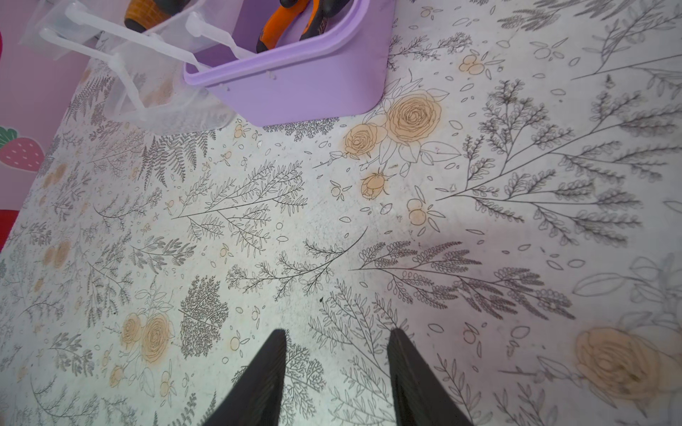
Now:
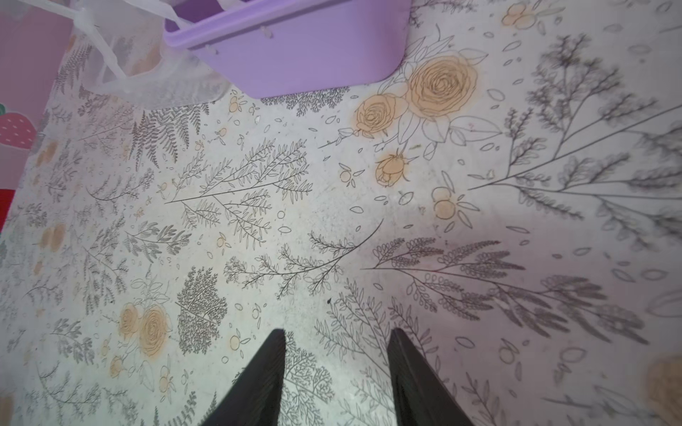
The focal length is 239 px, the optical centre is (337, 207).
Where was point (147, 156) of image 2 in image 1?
[156, 176]
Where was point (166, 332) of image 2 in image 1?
[168, 338]
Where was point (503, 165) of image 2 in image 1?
[463, 180]
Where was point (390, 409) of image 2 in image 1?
[375, 392]
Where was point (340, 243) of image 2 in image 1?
[331, 248]
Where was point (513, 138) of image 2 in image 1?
[469, 159]
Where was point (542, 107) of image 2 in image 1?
[491, 134]
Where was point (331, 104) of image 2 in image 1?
[324, 132]
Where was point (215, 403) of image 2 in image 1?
[215, 402]
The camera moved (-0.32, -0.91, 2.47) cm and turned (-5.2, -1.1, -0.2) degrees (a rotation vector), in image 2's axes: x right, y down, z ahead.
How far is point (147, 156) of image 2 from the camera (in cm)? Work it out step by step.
In image 1: (156, 176)
Lens distortion: small
Corrected for the turn = (156, 176) rotated by (5.2, 1.1, 0.2) degrees = (160, 154)
Disparity in x = 160 - 147 = 13 px
Pixels from centre = 160 - 337 = -177 px
Depth = (focal length · move right - pixels from centre · move ahead) / disparity = (239 · (-0.32) - (-177) · 2.47) / 13 = (-76.48 - (-437.19)) / 13 = 360.71 / 13 = 27.7 cm
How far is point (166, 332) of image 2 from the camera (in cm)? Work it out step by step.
In image 1: (168, 338)
Lens distortion: small, but non-square pixels can throw off triangulation
Depth by eye ≈ 20.2 cm
